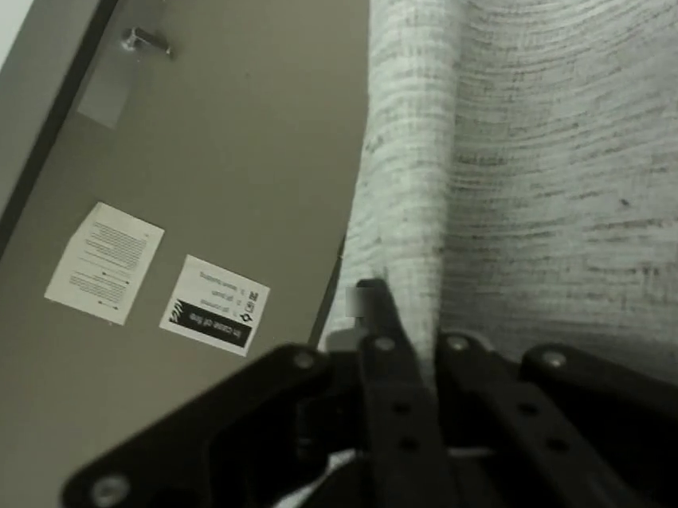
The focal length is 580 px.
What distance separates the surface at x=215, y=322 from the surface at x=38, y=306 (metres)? 0.49 m
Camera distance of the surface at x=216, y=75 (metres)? 1.70 m
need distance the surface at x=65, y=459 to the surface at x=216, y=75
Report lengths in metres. 1.16 m
